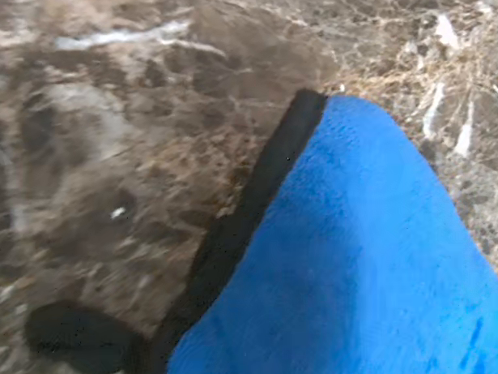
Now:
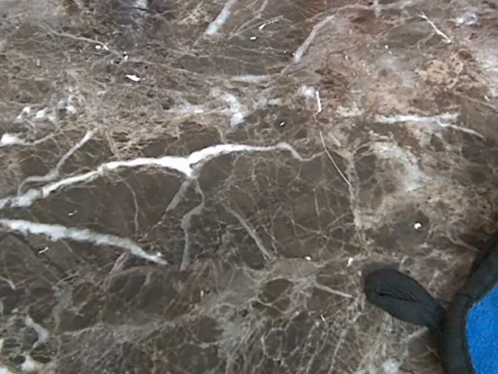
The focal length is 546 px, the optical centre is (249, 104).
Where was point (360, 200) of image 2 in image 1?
[27, 188]
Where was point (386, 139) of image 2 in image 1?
[74, 77]
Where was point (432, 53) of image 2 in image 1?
out of view
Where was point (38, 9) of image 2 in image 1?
out of view
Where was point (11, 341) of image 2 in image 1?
out of view
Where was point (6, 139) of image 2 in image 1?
out of view
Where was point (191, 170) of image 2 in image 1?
out of view
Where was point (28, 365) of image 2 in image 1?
out of view
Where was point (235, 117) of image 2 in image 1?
out of view
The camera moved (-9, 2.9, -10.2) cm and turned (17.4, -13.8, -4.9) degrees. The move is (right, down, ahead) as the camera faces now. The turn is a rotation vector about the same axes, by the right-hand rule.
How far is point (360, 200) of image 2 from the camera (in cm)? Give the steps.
Same point in image 1: (27, 188)
Lens distortion: small, but non-square pixels can throw off triangulation
Depth: about 27.7 cm
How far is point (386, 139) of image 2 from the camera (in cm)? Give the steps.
Same point in image 1: (74, 77)
Lens distortion: small
Without the rotation = (74, 77) rotated by (-17.4, 13.8, 4.9) degrees = (205, 235)
Parallax in x = 205 - 386 = -181 px
Pixels from centre = 205 - 249 = -44 px
Depth = (focal length * move right - pixels from centre * move ahead) / parallax = (546 * (-9) - (-44) * (-10.2)) / (-181) = (-4914 - 448.8) / (-181) = -5362.8 / (-181) = 29.6 cm
